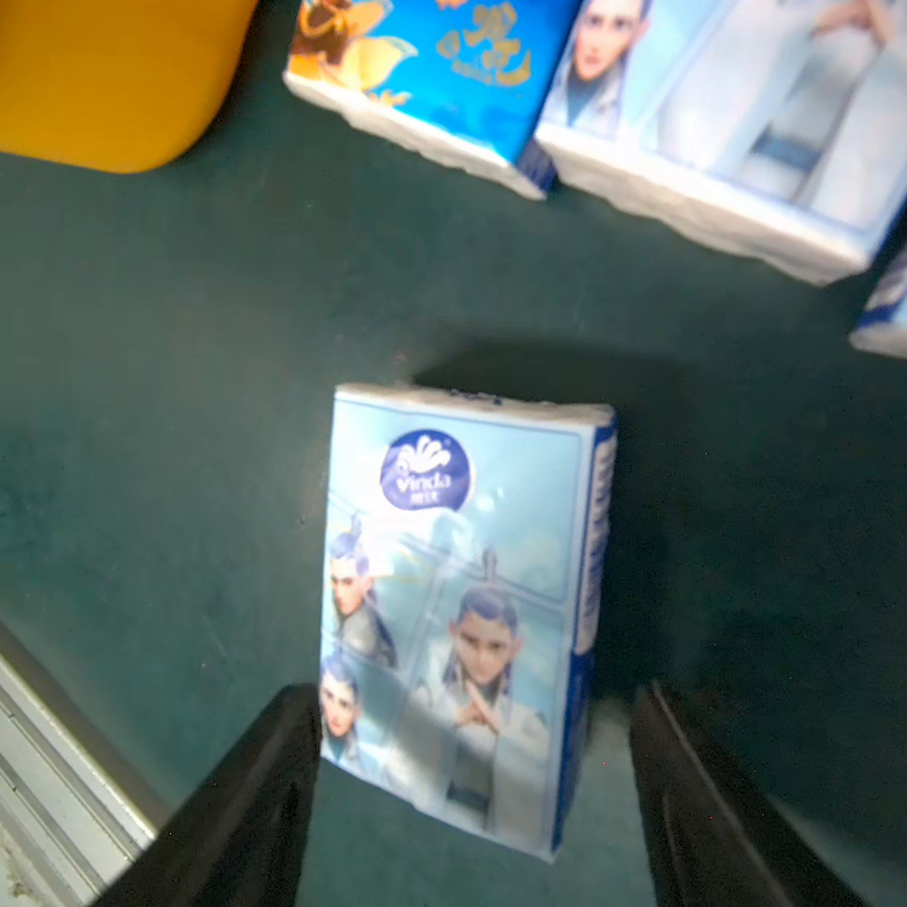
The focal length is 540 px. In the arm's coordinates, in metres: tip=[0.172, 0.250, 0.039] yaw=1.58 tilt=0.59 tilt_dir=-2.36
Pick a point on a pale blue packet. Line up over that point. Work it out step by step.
Pale blue packet: at (470, 484)
Where the gripper would land: (458, 726)
Offset right in the picture ≈ 0.002 m
Offset up in the picture ≈ 0.041 m
Picture right, in the arm's axes = (cos(yaw), sin(yaw)) = (cos(1.58), sin(1.58)) = (-0.009, 1.000)
Picture up, in the arm's axes = (-sin(yaw), cos(yaw)) = (-1.000, -0.009)
Move = offset right × picture right + offset up × picture up = 0.002 × (-0.009, 1.000) + 0.041 × (-1.000, -0.009) = (-0.041, 0.002) m
New position = tip + move = (0.172, 0.250) + (-0.041, 0.002) = (0.131, 0.252) m
Distance to move = √((-0.041)² + 0.002²) = 0.041 m
Lined up already (within 0.02 m)? 0.041 ≥ 0.02, so no
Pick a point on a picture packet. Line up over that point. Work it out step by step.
Picture packet: at (427, 40)
Where the gripper would land: (458, 726)
Offset right in the picture ≈ -0.005 m
Offset up in the picture ≈ 0.110 m
Picture right, in the arm's axes = (cos(yaw), sin(yaw)) = (cos(1.58), sin(1.58)) = (-0.009, 1.000)
Picture up, in the arm's axes = (-sin(yaw), cos(yaw)) = (-1.000, -0.009)
Move = offset right × picture right + offset up × picture up = -0.005 × (-0.009, 1.000) + 0.110 × (-1.000, -0.009) = (-0.110, -0.006) m
New position = tip + move = (0.172, 0.250) + (-0.110, -0.006) = (0.062, 0.244) m
Distance to move = √((-0.110)² + (-0.006)²) = 0.110 m
Lined up already (within 0.02 m)? 0.110 ≥ 0.02, so no
